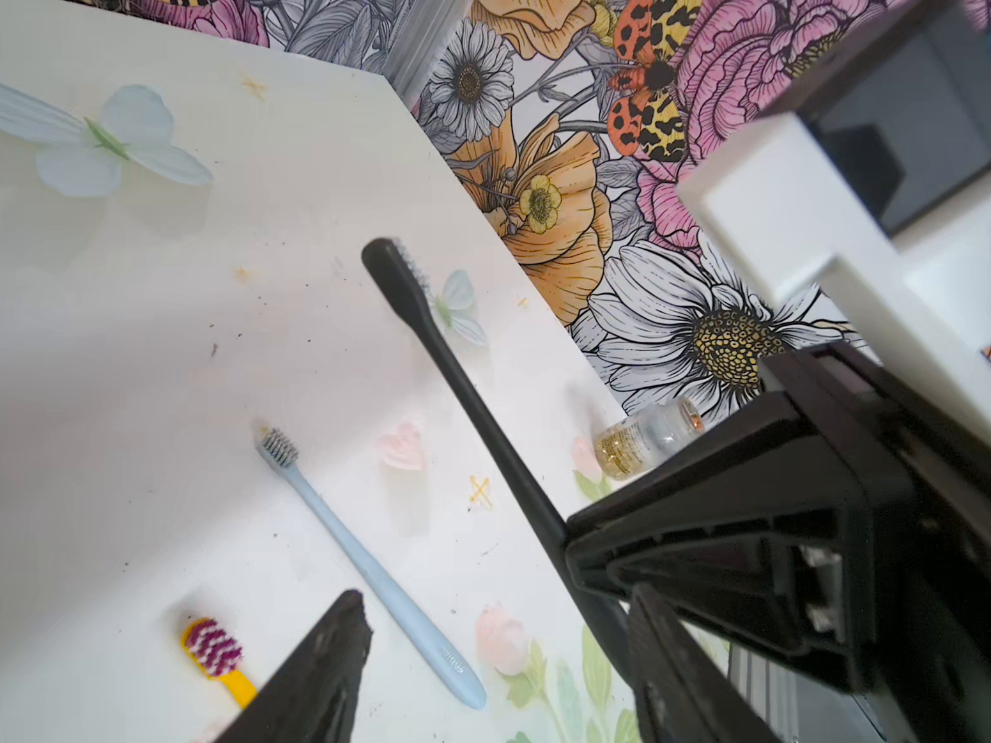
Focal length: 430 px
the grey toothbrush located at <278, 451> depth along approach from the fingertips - 12.9 cm
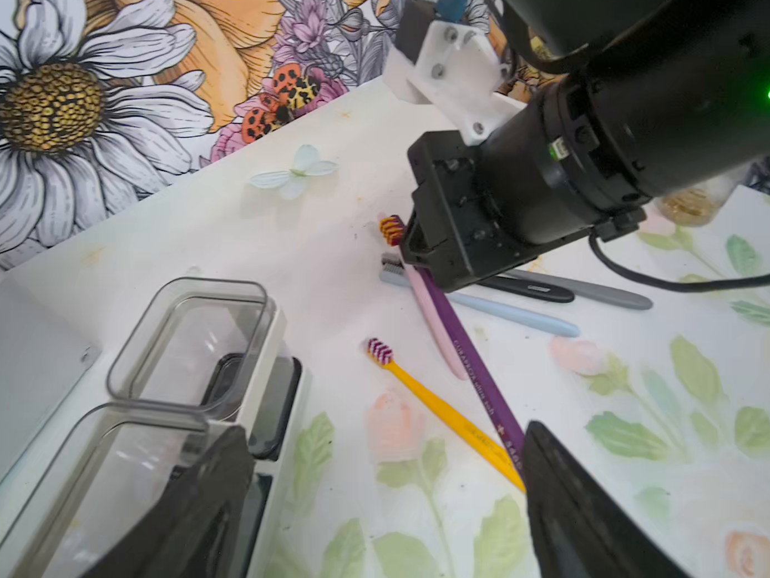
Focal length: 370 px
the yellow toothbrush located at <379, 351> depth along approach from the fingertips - 17.4 cm
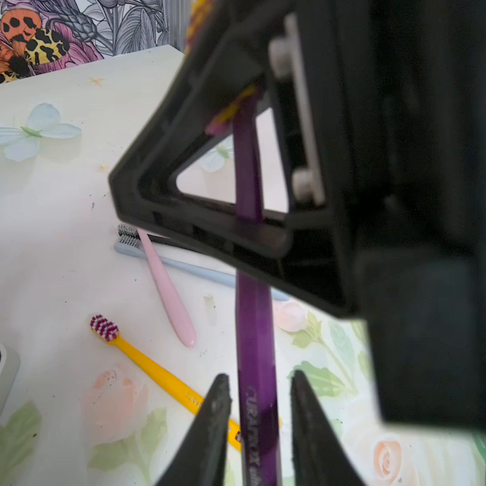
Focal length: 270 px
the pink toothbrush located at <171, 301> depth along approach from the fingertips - 14.2 cm
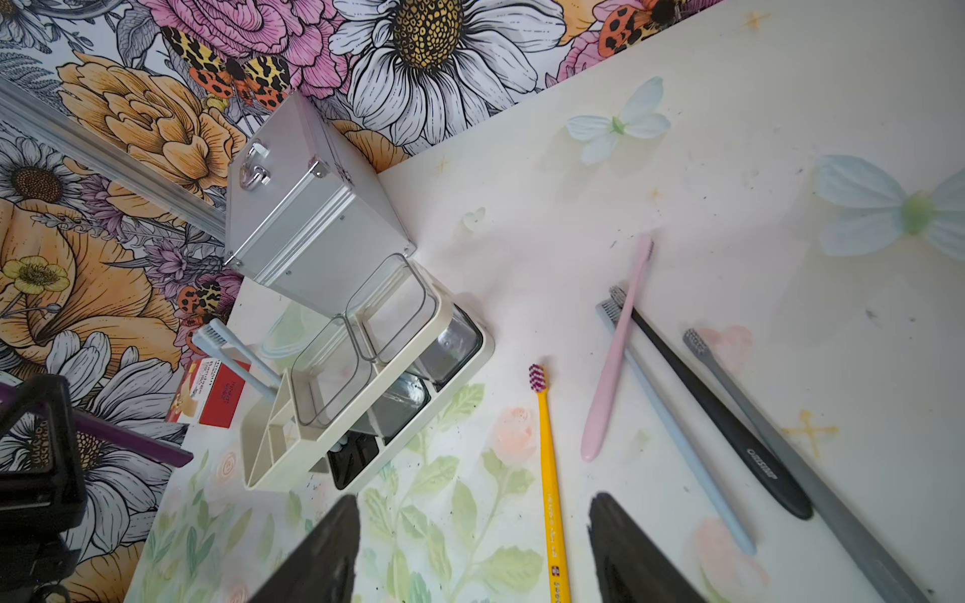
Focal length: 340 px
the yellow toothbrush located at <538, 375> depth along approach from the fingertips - 18.2 cm
